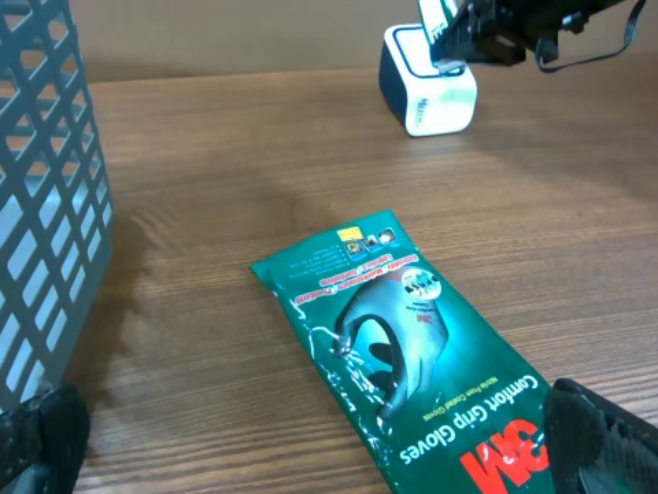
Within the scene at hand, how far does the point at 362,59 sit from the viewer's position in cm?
65.2

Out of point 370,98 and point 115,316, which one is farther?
point 370,98

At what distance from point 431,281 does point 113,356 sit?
9.63 inches

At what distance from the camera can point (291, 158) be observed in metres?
0.488

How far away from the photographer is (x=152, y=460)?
0.264 m

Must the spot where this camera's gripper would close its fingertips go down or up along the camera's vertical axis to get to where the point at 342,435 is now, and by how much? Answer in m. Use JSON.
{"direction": "down", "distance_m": 0.086}

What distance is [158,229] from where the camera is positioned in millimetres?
399

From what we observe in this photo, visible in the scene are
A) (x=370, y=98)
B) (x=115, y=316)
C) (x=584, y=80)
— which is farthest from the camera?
(x=584, y=80)

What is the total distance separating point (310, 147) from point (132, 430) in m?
0.339

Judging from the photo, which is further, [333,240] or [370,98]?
[370,98]

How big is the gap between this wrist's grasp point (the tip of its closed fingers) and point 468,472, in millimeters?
203

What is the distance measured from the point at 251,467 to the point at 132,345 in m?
0.125

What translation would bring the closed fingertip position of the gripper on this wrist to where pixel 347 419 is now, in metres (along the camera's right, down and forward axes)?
(0.015, 0.079, 0.195)

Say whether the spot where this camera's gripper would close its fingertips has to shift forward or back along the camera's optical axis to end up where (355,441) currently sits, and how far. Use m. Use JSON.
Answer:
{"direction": "forward", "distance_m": 0.186}

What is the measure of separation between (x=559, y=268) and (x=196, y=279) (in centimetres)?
31.6

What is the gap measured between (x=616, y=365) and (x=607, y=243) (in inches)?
5.46

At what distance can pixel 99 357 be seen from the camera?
30.8 cm

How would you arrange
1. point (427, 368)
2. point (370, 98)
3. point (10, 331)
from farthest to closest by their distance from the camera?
point (370, 98) > point (427, 368) > point (10, 331)

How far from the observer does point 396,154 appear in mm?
504

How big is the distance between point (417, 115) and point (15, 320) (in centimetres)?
43.3

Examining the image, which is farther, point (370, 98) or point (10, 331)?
point (370, 98)

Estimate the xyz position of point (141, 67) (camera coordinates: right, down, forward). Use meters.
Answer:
(-0.253, -0.241, 0.591)

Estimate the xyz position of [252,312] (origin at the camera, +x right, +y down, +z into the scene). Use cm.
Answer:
(-5.9, 5.1, 34.4)

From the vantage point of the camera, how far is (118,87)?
1.882ft

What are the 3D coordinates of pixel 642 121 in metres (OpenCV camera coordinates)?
(0.414, -0.166, 0.593)

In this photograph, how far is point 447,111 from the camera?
51.8cm

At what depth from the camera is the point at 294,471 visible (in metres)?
0.265
